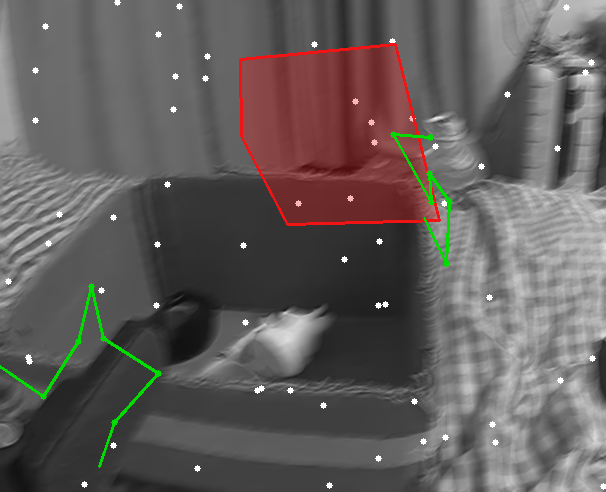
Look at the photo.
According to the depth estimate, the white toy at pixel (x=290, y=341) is 43.1 cm from the camera.
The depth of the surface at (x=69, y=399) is 8.3 cm.
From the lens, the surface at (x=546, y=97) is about 168.0 cm away.
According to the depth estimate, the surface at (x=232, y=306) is 52.7 cm from the camera.
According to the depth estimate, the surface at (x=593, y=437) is 29.7 cm from the camera.
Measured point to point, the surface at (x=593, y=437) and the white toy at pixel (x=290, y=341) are 25.0 cm apart.
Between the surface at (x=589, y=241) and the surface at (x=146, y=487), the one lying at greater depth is the surface at (x=589, y=241).
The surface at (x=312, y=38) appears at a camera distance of 230.0 cm.
